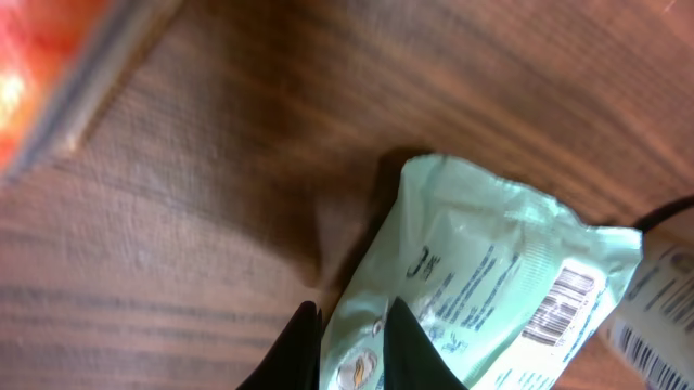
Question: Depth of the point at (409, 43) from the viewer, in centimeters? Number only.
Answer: 7.8

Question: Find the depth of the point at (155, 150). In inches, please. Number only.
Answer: 3.1

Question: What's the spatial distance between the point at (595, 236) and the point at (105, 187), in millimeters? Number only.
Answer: 136

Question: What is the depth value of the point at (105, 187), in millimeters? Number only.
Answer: 82

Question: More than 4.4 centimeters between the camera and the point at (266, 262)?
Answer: yes

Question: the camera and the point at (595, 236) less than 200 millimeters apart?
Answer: yes

